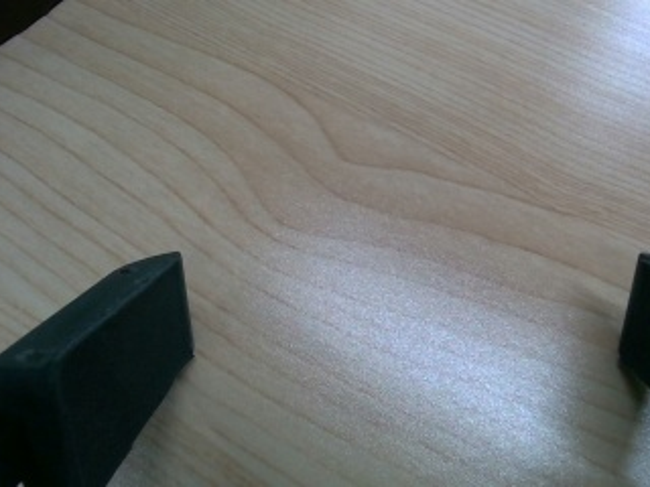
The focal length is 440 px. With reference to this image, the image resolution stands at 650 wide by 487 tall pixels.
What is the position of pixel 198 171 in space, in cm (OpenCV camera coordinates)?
(-3.3, -1.9, 12.1)

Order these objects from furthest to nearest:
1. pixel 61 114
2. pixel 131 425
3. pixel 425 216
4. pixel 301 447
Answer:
pixel 61 114
pixel 425 216
pixel 301 447
pixel 131 425

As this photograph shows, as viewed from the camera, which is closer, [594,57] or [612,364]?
[612,364]

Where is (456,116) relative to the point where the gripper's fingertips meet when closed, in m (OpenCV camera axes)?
(0.018, -0.042, 0.011)

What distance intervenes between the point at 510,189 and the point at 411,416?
6.2 cm

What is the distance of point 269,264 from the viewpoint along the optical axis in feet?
0.352

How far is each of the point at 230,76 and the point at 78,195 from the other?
0.054 m

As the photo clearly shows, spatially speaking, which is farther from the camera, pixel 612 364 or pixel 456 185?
pixel 456 185

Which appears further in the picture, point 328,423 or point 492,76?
point 492,76

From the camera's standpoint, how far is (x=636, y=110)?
0.118 metres

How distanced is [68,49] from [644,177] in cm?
17.5

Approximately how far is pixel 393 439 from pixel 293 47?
0.116 metres

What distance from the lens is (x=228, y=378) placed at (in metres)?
0.097

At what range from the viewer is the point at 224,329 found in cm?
10.1

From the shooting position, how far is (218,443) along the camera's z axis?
9.1 cm

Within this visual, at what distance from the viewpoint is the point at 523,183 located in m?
0.111

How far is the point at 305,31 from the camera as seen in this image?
14.2 centimetres

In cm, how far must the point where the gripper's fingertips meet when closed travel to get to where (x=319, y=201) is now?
2.7

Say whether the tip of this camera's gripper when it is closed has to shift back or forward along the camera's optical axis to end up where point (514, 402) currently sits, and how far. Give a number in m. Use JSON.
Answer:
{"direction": "back", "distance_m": 0.022}

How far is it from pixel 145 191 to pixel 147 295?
0.179ft

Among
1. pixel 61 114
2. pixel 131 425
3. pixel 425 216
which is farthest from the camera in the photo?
pixel 61 114

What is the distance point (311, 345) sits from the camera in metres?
0.098

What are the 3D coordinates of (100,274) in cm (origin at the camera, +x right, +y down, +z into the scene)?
(-5.3, 0.8, 11.0)

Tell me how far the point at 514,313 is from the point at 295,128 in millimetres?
76

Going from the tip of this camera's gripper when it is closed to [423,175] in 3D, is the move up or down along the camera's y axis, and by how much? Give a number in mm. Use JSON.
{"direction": "up", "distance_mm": 24}

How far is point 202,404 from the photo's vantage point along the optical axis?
3.73 inches

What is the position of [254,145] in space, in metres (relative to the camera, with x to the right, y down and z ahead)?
(-0.019, -0.027, 0.124)
